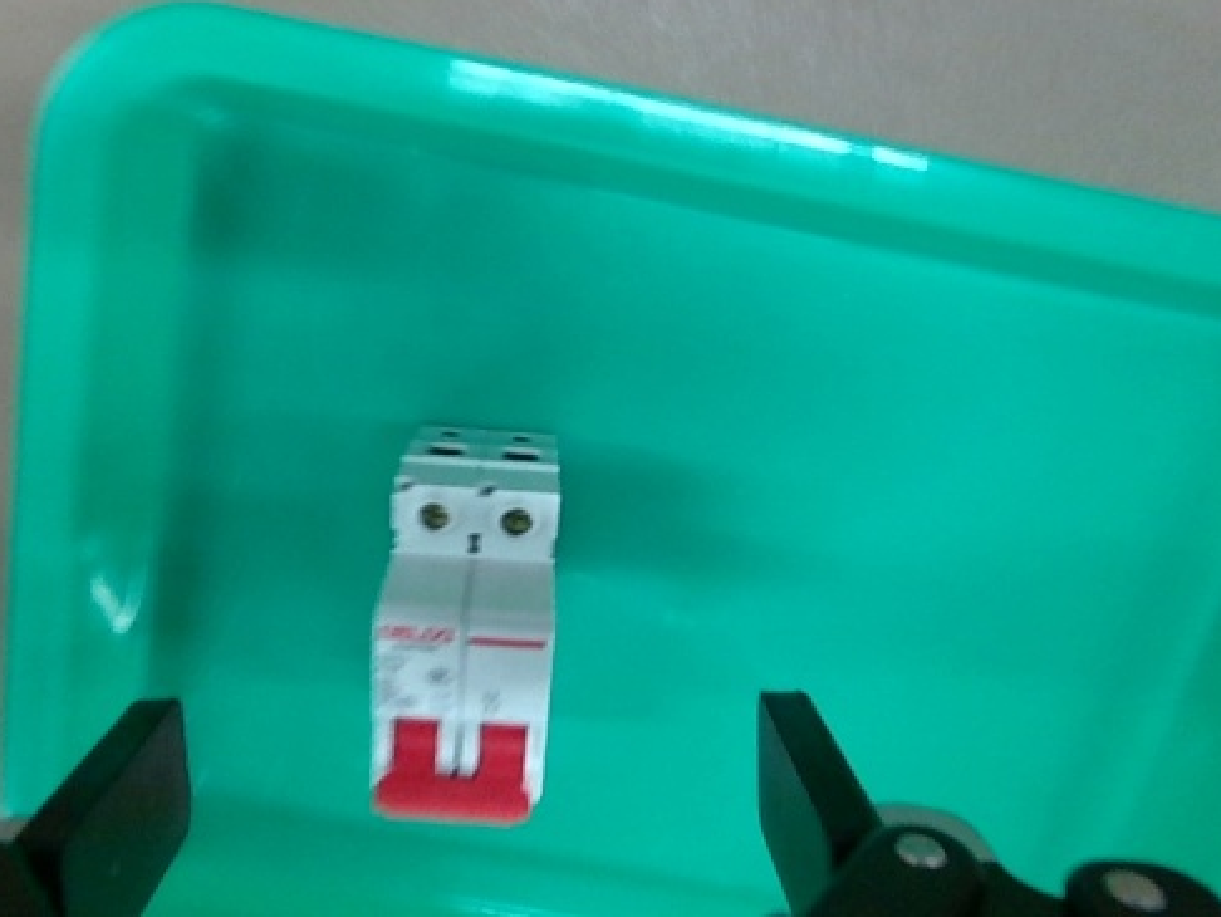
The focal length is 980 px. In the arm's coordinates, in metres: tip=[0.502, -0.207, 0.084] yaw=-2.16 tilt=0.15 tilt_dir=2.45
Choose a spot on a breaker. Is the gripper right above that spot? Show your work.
Breaker: pixel (466, 599)
Going straight down, the gripper lands at: (482, 621)
Error right in the image ≈ -0.004 m
Error up in the image ≈ 0.002 m
Image right, in the arm's axes = (cos(yaw), sin(yaw)) = (cos(-2.16), sin(-2.16)) = (-0.556, -0.831)
Image up, in the arm's axes = (-sin(yaw), cos(yaw)) = (0.831, -0.556)
Move = error right * image right + error up * image up = -0.004 * (-0.556, -0.831) + 0.002 * (0.831, -0.556) = (0.004, 0.002) m
New position = tip + move = (0.502, -0.207) + (0.004, 0.002) = (0.506, -0.205) m
Distance to move = sqrt(0.004^2 + 0.002^2) = 0.004 m
Lined up (within 0.02 m)? 0.004 < 0.02, so yes
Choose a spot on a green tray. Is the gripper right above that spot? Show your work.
Green tray: pixel (950, 448)
Going straight down, the gripper lands at: (482, 621)
Error right in the image ≈ 0.116 m
Error up in the image ≈ 0.012 m
Image right, in the arm's axes = (cos(yaw), sin(yaw)) = (cos(-2.16), sin(-2.16)) = (-0.556, -0.831)
Image up, in the arm's axes = (-sin(yaw), cos(yaw)) = (0.831, -0.556)
Move = error right * image right + error up * image up = 0.116 * (-0.556, -0.831) + 0.012 * (0.831, -0.556) = (-0.055, -0.103) m
New position = tip + move = (0.502, -0.207) + (-0.055, -0.103) = (0.447, -0.310) m
Distance to move = sqrt((-0.055)^2 + (-0.103)^2) = 0.117 m
Lined up (within 0.02 m)? 0.117 >= 0.02, so no
